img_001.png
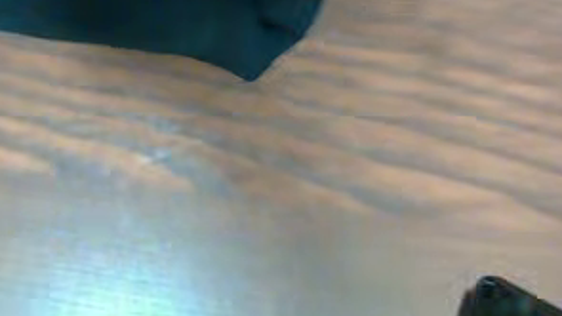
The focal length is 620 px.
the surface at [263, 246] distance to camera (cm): 27
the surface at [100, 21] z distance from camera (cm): 24
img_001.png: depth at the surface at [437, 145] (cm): 28
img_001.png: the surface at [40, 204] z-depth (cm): 25
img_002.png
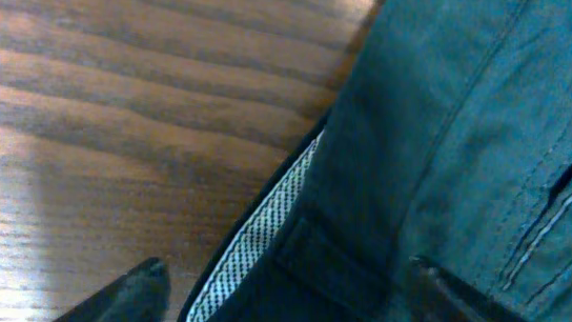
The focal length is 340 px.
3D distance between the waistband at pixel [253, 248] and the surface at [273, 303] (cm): 2
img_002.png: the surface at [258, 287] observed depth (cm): 10
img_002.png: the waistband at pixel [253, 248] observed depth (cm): 10
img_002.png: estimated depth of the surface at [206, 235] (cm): 11
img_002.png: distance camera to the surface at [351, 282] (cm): 11
